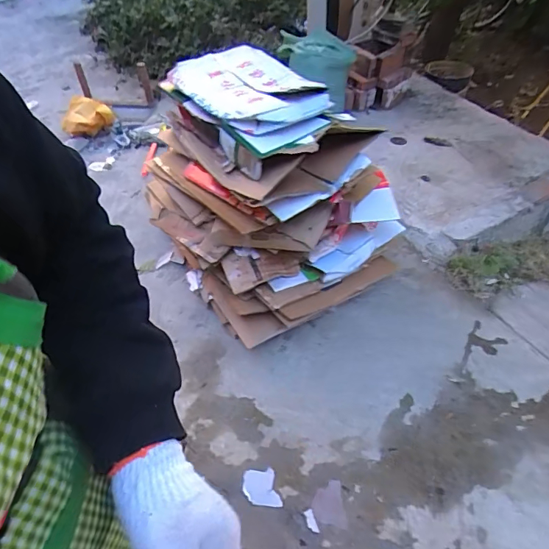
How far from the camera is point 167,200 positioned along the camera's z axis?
178.1 cm

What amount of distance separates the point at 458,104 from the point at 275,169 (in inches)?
70.83

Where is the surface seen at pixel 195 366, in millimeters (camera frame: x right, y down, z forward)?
(-268, 310, 1471)

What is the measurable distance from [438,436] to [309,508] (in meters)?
0.425

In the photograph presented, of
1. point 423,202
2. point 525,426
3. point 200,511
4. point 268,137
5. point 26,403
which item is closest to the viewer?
point 26,403

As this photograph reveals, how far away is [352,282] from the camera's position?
1.515m

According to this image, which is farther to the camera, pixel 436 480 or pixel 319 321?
pixel 319 321

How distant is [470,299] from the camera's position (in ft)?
5.261

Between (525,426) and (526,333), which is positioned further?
(526,333)

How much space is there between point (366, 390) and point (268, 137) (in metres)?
0.832

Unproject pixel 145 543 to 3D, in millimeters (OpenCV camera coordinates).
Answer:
(-82, 170, 274)

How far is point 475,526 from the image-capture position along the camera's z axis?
110.6 centimetres

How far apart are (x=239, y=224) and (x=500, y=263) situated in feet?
3.549

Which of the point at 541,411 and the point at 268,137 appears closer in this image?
the point at 268,137

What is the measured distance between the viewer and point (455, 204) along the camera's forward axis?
6.204ft

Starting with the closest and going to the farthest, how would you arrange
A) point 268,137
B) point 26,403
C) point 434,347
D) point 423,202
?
1. point 26,403
2. point 268,137
3. point 434,347
4. point 423,202

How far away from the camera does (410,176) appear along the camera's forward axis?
2013 millimetres

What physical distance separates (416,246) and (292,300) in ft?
2.183

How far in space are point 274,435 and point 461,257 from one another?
97.9cm

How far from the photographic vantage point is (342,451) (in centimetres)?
124.4

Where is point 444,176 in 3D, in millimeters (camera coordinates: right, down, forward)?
(792, -459, 2028)

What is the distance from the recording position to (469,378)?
54.76 inches

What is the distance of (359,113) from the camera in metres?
2.510
